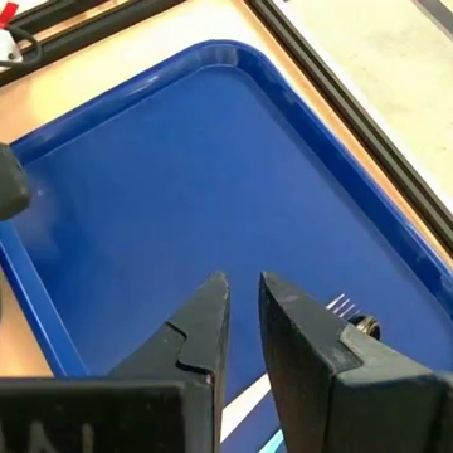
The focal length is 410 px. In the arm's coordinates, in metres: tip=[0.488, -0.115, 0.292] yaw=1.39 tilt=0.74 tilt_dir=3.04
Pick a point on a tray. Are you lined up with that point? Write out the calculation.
Tray: at (196, 180)
Spot straight below the gripper: (249, 364)
Offset right in the picture ~ -0.053 m
Offset up in the picture ~ 0.197 m
Picture right, in the arm's axes = (cos(yaw), sin(yaw)) = (cos(1.39), sin(1.39)) = (0.180, 0.984)
Picture up, in the arm's axes = (-sin(yaw), cos(yaw)) = (-0.984, 0.180)
Move = offset right * picture right + offset up * picture up = -0.053 * (0.180, 0.984) + 0.197 * (-0.984, 0.180) = (-0.203, -0.017) m
Goal = tip + move = (0.488, -0.115) + (-0.203, -0.017) = (0.285, -0.132) m
Length of the move = sqrt((-0.203)**2 + (-0.017)**2) = 0.204 m
Lined up (within 0.02 m)? 0.204 >= 0.02, so no
